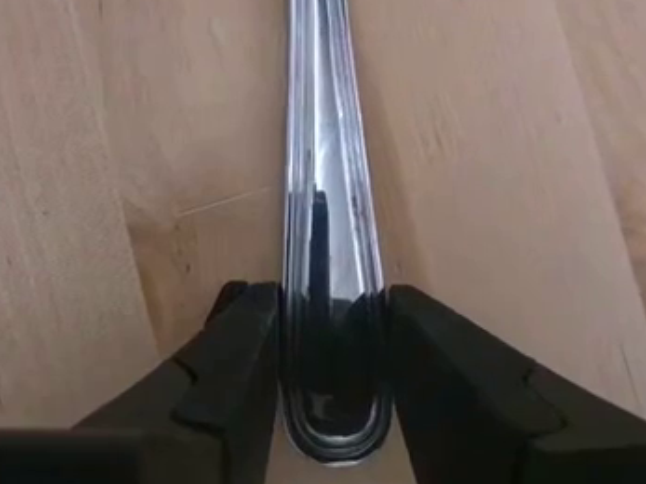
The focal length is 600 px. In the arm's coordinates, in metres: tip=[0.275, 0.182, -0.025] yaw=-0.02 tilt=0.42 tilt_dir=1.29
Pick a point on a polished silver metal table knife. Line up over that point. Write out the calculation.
Polished silver metal table knife: pixel (323, 147)
Spot straight below the gripper: (341, 308)
Gap right in the picture ≈ -0.005 m
Gap up in the picture ≈ 0.028 m
Picture right, in the arm's axes = (cos(yaw), sin(yaw)) = (cos(-0.02), sin(-0.02)) = (1.000, -0.020)
Picture up, in the arm's axes = (-sin(yaw), cos(yaw)) = (0.020, 1.000)
Move = gap right × picture right + gap up × picture up = -0.005 × (1.000, -0.020) + 0.028 × (0.020, 1.000) = (-0.004, 0.028) m
Goal = tip + move = (0.275, 0.182) + (-0.004, 0.028) = (0.271, 0.210) m
Distance to move = √((-0.004)² + 0.028²) = 0.028 m
Lined up before the move (within 0.02 m)? 0.028 ≥ 0.02, so no
